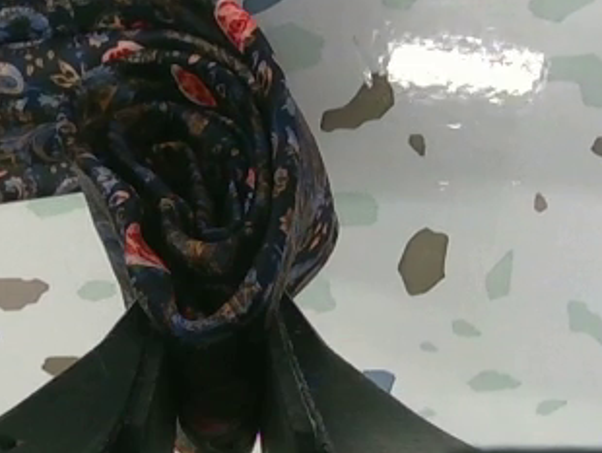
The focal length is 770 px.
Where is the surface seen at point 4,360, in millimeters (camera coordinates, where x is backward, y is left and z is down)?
(-228, 91, 41)

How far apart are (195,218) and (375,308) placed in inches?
3.39

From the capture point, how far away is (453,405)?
0.230 m

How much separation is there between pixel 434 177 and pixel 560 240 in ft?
0.122

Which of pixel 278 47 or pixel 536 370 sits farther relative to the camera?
pixel 536 370

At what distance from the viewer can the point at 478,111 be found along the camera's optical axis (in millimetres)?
183

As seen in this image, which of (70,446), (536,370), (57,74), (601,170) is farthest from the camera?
(536,370)

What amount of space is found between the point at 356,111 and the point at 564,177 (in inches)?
2.10

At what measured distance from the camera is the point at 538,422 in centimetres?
23.3

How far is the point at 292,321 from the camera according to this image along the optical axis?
12.1 centimetres

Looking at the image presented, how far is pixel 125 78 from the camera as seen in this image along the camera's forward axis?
159 mm

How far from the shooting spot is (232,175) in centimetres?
14.6

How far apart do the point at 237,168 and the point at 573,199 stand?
93 mm

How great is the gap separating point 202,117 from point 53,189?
0.061m

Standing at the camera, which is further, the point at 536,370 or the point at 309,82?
the point at 536,370

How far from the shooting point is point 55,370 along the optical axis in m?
0.229

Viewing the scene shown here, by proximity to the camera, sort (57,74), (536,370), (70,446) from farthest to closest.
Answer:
(536,370) > (57,74) > (70,446)

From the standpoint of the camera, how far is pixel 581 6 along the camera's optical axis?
170 mm

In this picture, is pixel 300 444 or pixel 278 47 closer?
pixel 300 444

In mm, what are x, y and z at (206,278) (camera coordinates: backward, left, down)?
(-130, 16, 9)

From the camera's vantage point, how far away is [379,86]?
0.181 m

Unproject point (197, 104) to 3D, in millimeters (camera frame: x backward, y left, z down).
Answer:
(-154, 21, -25)
